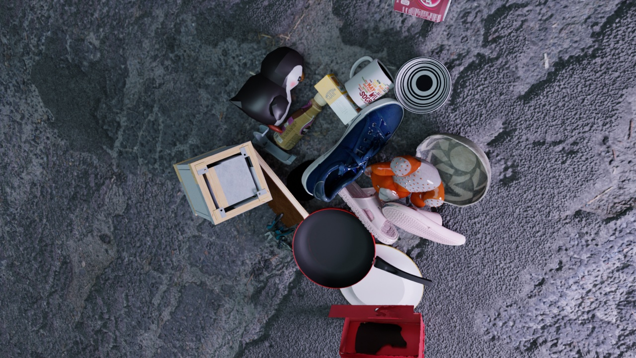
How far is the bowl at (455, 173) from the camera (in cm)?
101.4
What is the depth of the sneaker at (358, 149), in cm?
101.6
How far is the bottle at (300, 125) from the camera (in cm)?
111.7
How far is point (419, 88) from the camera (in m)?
0.97
